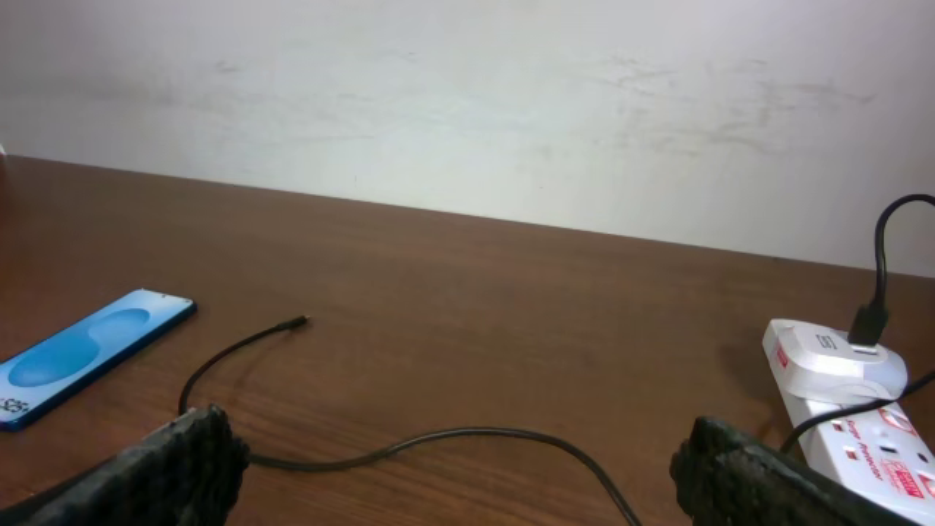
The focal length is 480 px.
> Test item: indicate whether the phone is located left or right of the gripper. Use a full sentence.
To bring the tool in line with the phone, nudge it left.
> how much further forward from the jaw tips to the phone
[cm] Use a full sentence.
Projected onto the approach axis, the distance from the fingertips to the phone comes to 21.3 cm.
